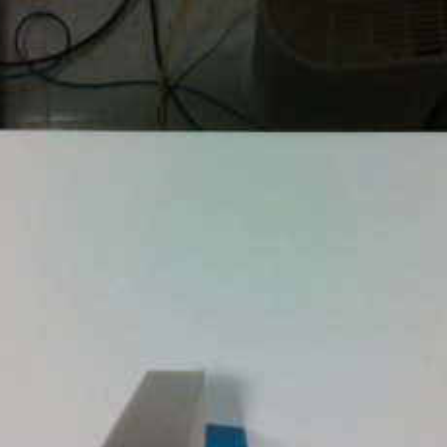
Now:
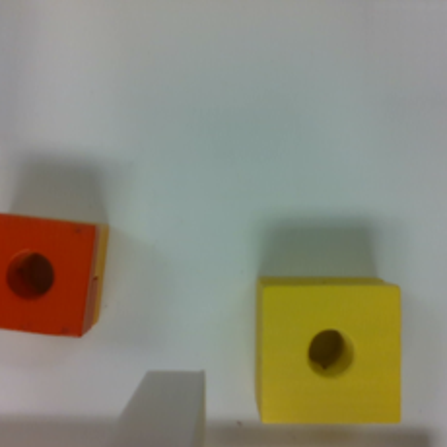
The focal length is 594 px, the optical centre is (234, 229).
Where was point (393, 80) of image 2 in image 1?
out of view
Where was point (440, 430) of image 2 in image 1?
out of view
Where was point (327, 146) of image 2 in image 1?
out of view
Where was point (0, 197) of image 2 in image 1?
out of view
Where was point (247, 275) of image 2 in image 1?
out of view
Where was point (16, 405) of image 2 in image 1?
out of view
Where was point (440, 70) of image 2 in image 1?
out of view
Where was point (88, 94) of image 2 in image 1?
out of view
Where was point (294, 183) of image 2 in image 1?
out of view
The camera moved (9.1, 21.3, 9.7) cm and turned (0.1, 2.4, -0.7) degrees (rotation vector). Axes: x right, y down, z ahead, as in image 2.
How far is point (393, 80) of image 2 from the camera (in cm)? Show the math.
In image 1: out of view, so can't triangulate
Depth by eye ≈ 24.5 cm
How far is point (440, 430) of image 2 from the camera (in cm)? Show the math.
In image 1: out of view, so can't triangulate
Depth by eye ≈ 24.6 cm
